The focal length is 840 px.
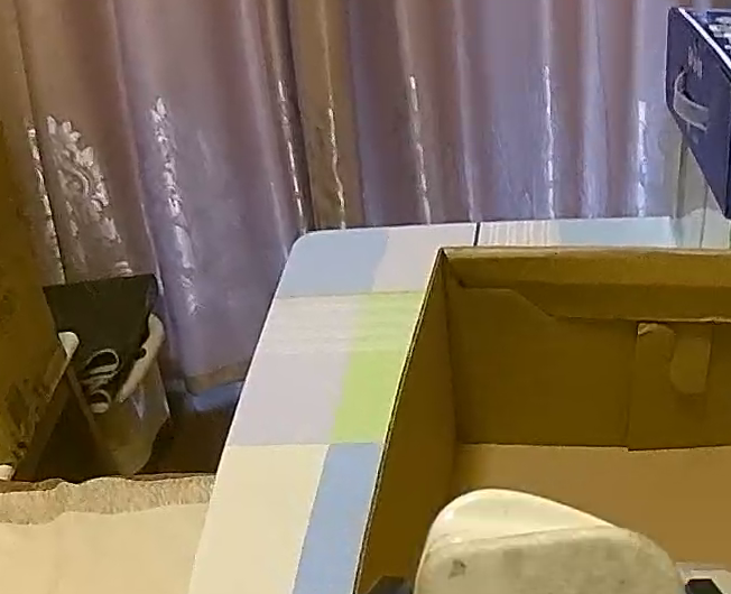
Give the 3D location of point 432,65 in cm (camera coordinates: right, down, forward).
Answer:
(10.7, -41.4, 145.9)

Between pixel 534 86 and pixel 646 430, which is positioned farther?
pixel 534 86

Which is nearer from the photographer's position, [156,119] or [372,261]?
[372,261]

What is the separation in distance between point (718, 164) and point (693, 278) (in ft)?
0.424

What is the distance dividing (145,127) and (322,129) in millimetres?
360

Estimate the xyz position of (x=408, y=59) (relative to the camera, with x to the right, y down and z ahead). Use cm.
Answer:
(6.3, -41.6, 143.3)

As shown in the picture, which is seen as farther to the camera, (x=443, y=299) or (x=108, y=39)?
(x=108, y=39)

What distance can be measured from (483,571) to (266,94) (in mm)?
1445

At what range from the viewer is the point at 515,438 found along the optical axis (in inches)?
18.40

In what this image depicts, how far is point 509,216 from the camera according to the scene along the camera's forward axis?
1607 millimetres

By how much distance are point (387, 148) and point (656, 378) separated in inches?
45.41

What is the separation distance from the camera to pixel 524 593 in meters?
0.129

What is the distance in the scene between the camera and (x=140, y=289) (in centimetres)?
164.4

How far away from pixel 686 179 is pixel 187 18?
3.621ft

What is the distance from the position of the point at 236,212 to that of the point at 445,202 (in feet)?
1.344

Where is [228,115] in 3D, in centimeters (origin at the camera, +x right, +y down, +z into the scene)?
(-26.5, -33.9, 154.1)

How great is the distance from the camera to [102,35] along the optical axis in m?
1.470

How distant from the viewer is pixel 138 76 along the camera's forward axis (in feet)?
4.943

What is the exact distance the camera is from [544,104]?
1469 mm

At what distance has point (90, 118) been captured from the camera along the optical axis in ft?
5.089

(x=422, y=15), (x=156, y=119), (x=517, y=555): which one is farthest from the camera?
(x=156, y=119)

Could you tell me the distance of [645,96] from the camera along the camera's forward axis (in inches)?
55.92

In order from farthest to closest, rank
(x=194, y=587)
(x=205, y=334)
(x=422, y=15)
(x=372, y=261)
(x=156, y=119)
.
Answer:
1. (x=205, y=334)
2. (x=156, y=119)
3. (x=422, y=15)
4. (x=372, y=261)
5. (x=194, y=587)
